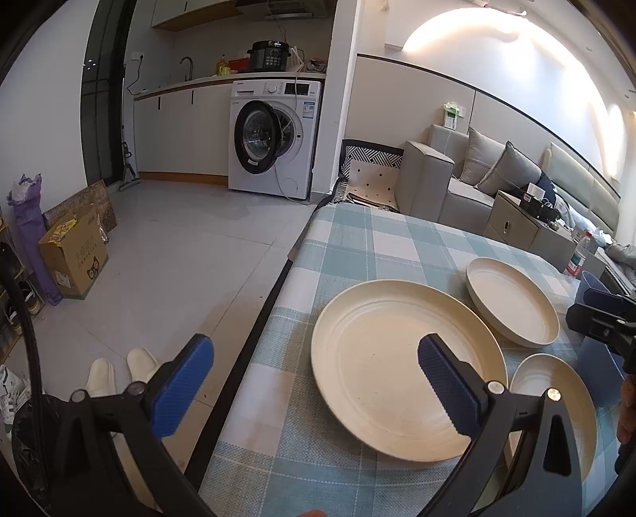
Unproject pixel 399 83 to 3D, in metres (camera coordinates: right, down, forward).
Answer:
(0.672, -1.456, 1.490)

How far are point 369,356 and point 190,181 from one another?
214.9 centimetres

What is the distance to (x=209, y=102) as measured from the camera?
1411 millimetres

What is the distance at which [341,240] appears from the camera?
383mm

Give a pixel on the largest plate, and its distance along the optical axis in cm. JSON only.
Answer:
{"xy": [406, 370], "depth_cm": 20.0}

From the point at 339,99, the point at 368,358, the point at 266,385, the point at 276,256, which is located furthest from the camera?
the point at 339,99

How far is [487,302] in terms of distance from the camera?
0.972 feet

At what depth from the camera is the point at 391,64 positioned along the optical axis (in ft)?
4.62

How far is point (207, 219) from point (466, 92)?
7.344 feet

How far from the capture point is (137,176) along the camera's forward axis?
1860 mm

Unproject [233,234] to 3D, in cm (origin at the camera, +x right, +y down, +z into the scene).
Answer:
(-43.9, -15.5, 123.6)

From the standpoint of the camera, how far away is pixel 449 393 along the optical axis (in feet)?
0.24

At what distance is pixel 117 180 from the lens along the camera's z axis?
1641 millimetres

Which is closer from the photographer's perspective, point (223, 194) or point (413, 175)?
point (413, 175)

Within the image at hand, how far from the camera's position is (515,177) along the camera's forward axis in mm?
1177

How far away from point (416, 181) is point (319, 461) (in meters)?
1.46

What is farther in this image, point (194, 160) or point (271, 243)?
point (194, 160)

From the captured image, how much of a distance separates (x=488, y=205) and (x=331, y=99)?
1.17 m
